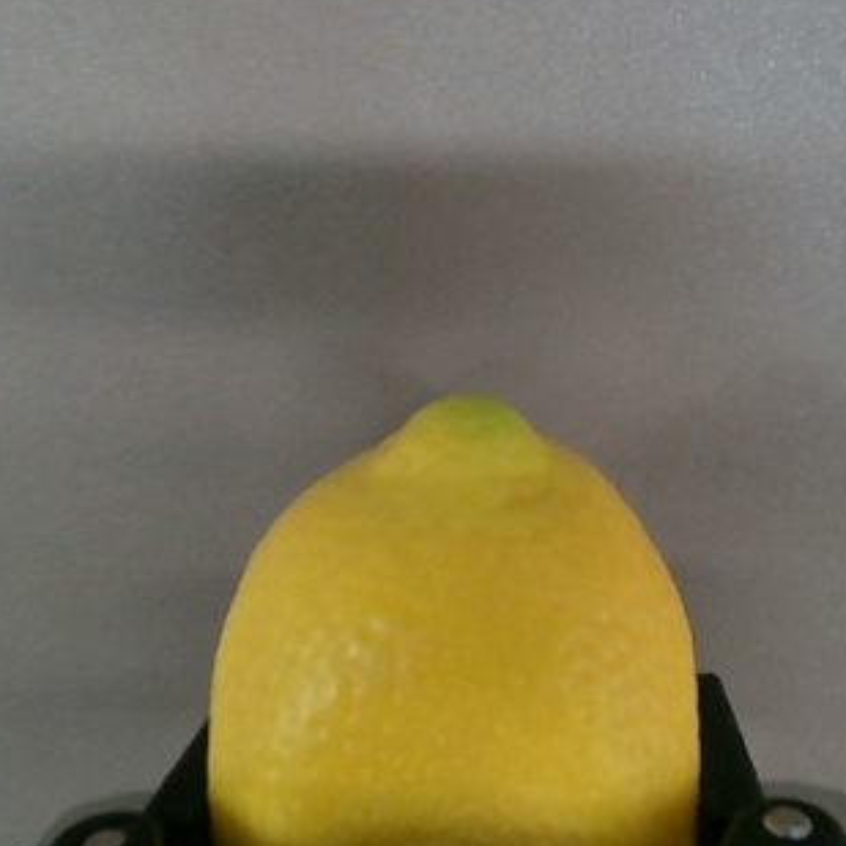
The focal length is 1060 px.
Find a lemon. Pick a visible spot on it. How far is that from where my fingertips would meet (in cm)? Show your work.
Where the fingertips would meet: at (473, 724), depth ≈ 16.4 cm
Lemon: at (455, 751), depth ≈ 10.8 cm
Ahead = object depth - fingertip depth = 10.8 - 16.4 = -5.6 cm
Right of the fingertips ≈ 0.2 cm
Down from the fingertips ≈ -1.7 cm
Total distance = sqrt(ahead^2 + right^2 + down^2) = sqrt((-5.6)^2 + 0.2^2 + (-1.7)^2) = 5.9 cm
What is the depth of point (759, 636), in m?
0.20
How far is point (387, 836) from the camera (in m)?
0.11
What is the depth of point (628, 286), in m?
0.19
